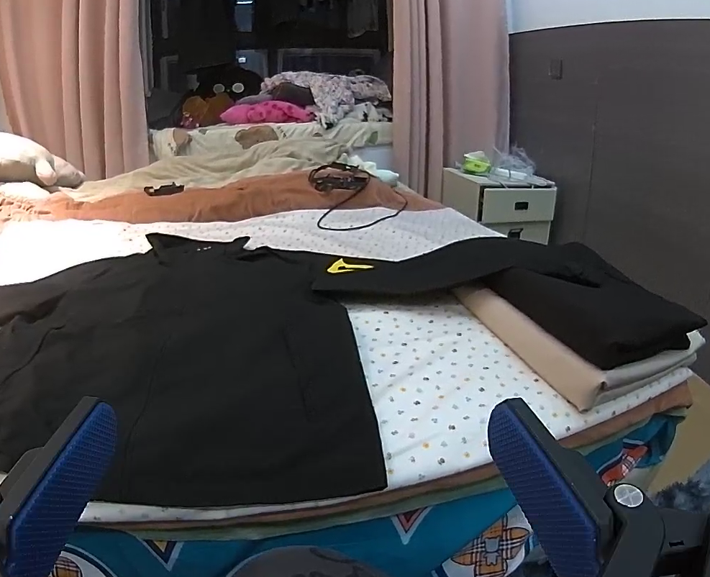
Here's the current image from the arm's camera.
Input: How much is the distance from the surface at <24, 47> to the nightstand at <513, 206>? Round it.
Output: Approximately 2.3 m.
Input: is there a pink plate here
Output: no
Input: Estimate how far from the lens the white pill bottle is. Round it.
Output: This image doesn't seem to have a white pill bottle in it.
